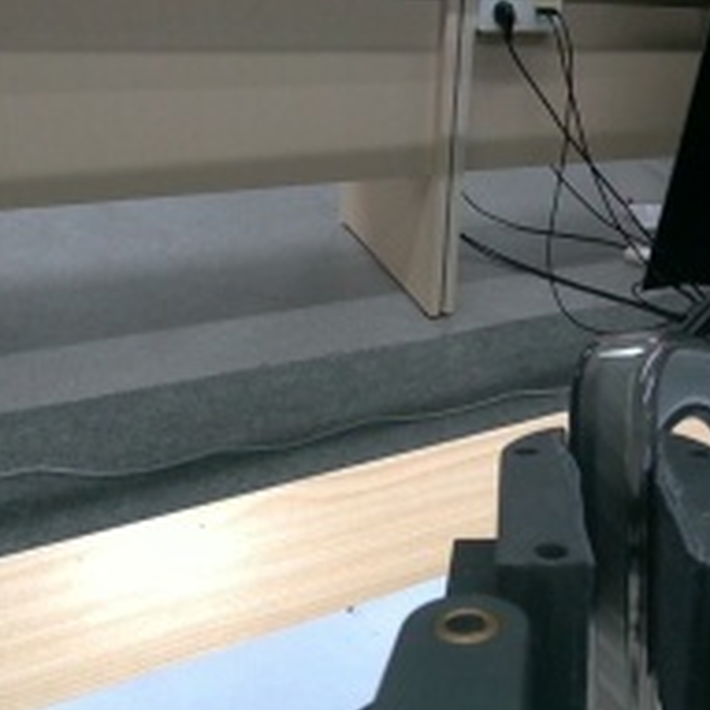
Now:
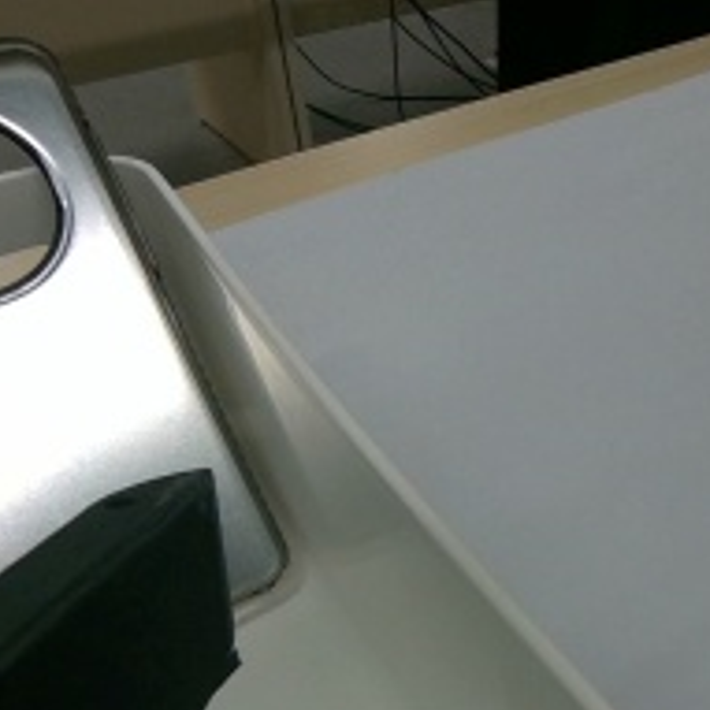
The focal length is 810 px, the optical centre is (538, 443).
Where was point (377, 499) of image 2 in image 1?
out of view
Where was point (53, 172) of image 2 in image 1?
hidden
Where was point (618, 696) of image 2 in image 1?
out of view
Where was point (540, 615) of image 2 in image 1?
out of view
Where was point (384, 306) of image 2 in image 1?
out of view
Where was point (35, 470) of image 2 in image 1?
out of view
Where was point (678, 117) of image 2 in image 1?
out of view
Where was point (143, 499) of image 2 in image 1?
on the gripper
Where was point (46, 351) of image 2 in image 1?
out of view
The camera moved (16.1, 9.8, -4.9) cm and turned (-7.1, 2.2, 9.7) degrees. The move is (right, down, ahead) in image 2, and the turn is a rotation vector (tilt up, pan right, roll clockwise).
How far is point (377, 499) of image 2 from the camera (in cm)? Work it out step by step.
Same point in image 1: out of view, so can't triangulate
Estimated depth ~ 15.3 cm
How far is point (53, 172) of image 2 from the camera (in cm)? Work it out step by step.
Same point in image 1: hidden, so can't triangulate
Estimated depth ~ 22.2 cm
